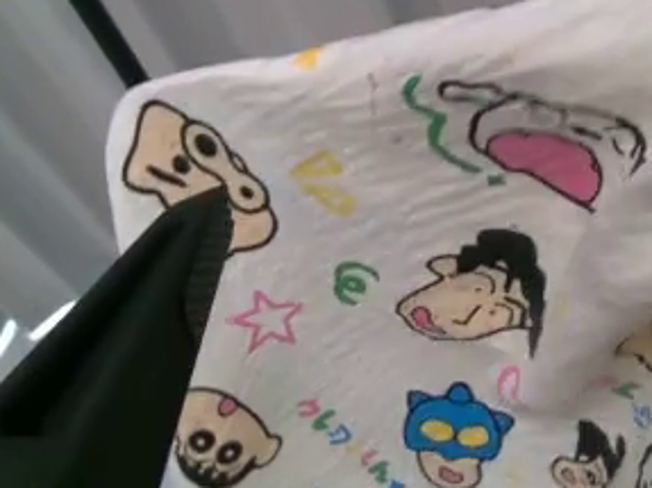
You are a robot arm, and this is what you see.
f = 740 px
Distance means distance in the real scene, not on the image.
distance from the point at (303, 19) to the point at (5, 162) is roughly 2.2 ft
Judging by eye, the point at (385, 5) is 4.2 ft from the camera.
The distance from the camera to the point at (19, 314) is 6.1 ft.
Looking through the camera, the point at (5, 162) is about 5.1 ft away.
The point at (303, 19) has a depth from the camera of 4.3 ft.
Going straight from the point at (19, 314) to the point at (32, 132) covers 1.8 ft.
